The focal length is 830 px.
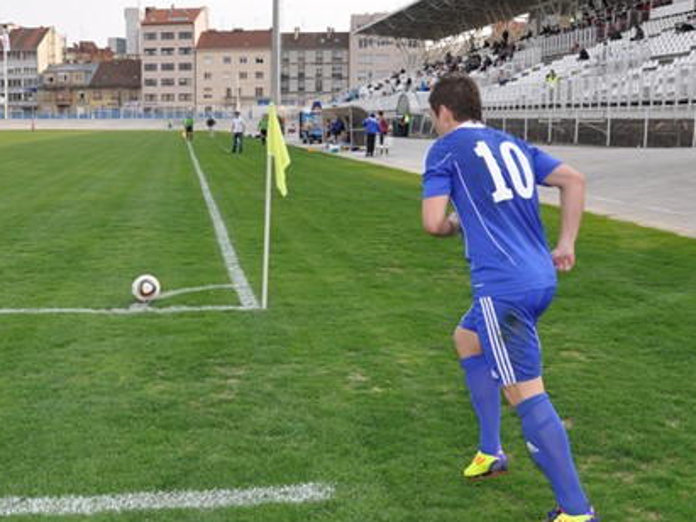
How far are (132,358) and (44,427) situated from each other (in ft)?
4.48

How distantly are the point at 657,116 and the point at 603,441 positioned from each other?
1012 inches

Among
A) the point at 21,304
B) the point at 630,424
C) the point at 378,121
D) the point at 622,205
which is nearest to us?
the point at 630,424

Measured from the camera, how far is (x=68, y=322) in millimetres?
6834

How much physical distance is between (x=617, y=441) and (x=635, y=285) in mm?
4572

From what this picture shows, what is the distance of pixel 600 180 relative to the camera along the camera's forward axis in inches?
844

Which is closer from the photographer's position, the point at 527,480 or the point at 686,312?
the point at 527,480

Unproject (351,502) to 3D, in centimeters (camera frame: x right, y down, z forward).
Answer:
(1, 109, 375)

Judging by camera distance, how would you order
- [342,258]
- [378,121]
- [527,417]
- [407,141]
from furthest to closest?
1. [407,141]
2. [378,121]
3. [342,258]
4. [527,417]

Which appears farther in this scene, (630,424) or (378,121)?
(378,121)

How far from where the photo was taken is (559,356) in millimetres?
6159

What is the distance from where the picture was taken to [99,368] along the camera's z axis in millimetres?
5623

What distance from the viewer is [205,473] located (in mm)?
4005

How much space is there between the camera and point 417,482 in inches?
157

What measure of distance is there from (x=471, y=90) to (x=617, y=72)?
3104 centimetres

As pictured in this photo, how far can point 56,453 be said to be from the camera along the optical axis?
418 centimetres

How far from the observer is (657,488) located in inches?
157

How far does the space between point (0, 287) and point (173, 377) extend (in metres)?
3.58

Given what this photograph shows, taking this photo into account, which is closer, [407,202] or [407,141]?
[407,202]

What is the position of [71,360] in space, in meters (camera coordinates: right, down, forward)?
(-1.97, 0.71, 5.80)

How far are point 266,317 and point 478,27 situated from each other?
75428 millimetres

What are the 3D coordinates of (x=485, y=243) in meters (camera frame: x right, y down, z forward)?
(0.57, -0.08, 3.53)

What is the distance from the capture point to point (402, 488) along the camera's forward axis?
3.91m
